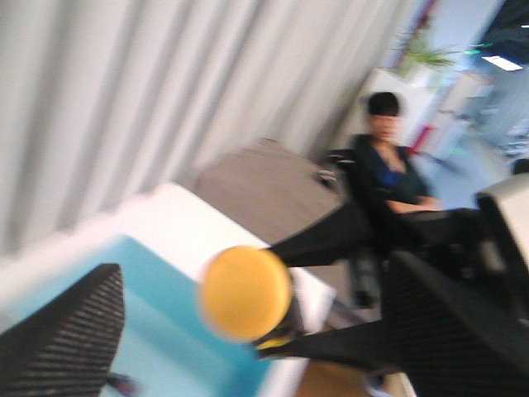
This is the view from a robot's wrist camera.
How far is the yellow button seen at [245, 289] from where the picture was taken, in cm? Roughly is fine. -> 15 centimetres
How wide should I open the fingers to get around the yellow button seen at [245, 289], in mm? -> 35 millimetres
